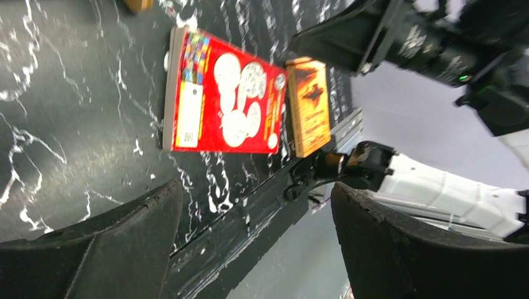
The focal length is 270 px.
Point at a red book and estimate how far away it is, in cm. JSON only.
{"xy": [224, 93], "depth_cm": 32.9}
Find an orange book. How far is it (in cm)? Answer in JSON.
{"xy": [305, 68], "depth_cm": 47.7}
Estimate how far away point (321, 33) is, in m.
0.282
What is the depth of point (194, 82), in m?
0.293
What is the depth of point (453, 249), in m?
0.055
